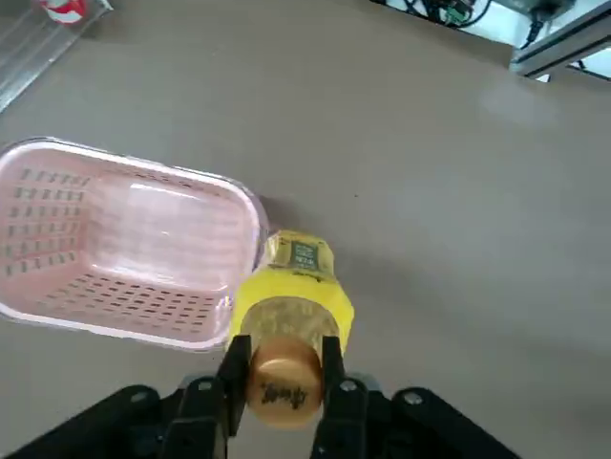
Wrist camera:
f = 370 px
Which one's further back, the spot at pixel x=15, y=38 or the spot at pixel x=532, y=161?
The spot at pixel x=532, y=161.
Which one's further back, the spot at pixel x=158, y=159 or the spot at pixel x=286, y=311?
The spot at pixel x=158, y=159.
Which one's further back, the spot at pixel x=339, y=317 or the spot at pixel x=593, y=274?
The spot at pixel x=593, y=274.
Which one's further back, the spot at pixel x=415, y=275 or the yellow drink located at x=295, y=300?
The spot at pixel x=415, y=275.
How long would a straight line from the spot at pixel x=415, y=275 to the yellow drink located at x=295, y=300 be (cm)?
48.3 centimeters.
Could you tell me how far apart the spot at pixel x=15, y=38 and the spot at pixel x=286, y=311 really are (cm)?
61.4 centimeters.
